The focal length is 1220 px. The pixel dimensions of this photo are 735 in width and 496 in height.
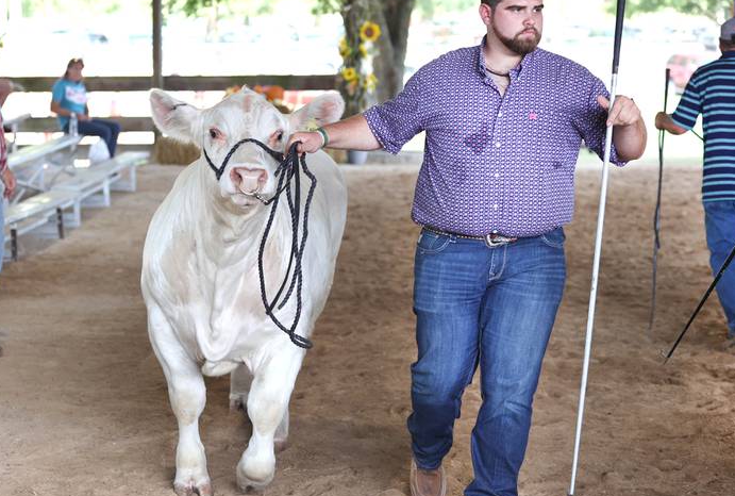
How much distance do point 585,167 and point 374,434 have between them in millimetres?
11649

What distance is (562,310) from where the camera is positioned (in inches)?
313

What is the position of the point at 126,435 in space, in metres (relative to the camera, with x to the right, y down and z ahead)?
(-1.04, 0.81, 5.26)

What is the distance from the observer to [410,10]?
750 inches

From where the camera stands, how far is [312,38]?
123ft

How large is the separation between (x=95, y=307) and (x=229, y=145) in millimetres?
3959

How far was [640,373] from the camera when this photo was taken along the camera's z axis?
21.3ft

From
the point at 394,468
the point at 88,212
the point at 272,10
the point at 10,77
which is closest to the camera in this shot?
the point at 394,468

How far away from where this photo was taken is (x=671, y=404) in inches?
232

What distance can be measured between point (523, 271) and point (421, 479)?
2.97ft

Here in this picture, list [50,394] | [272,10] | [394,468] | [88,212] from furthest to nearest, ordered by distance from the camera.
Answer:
[272,10], [88,212], [50,394], [394,468]

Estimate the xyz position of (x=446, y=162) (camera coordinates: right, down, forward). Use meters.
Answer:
(0.27, -0.29, 4.11)

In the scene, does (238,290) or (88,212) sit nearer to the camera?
(238,290)

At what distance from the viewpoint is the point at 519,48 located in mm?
3970

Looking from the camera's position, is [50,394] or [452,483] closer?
[452,483]

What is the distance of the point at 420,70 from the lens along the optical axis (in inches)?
166

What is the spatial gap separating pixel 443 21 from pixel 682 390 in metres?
40.7

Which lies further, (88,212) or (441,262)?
(88,212)

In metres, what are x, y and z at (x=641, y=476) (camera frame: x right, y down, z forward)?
(1.09, 0.90, 4.86)

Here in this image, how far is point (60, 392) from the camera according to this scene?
19.5 feet

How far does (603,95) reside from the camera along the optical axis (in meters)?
4.07

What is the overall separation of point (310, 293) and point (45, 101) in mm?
25090

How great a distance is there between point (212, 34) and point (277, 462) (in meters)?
34.8
